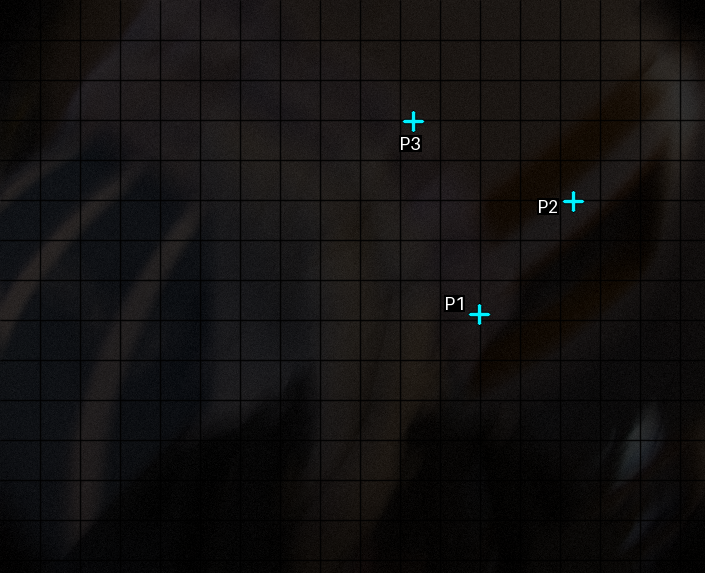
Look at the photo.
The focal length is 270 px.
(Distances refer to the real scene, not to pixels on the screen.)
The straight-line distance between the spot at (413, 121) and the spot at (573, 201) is 62.4 cm.
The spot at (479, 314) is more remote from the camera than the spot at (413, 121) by 22.1 cm.
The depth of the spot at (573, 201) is 60.9 cm.
